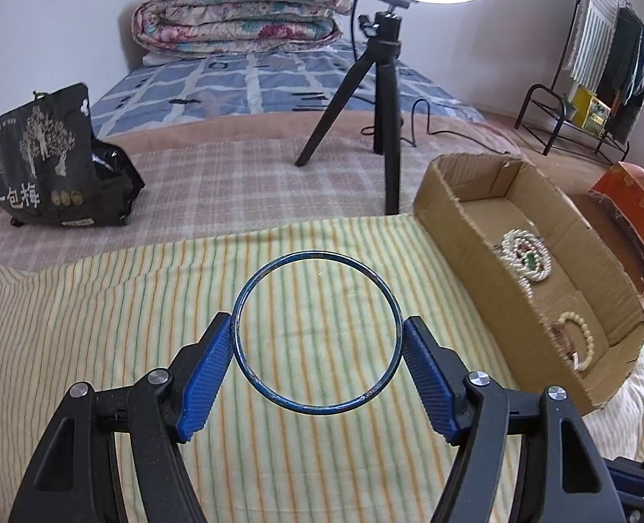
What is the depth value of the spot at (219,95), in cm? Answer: It's roughly 48.7 centimeters from the lens.
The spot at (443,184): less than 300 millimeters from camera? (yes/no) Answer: yes
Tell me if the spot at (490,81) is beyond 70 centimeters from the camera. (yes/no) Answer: yes
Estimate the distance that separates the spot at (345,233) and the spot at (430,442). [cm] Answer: roughly 18.4 centimeters
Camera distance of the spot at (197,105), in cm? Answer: Somewhere near 45.1 centimeters.
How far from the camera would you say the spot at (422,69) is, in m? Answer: It's 1.362 meters away.
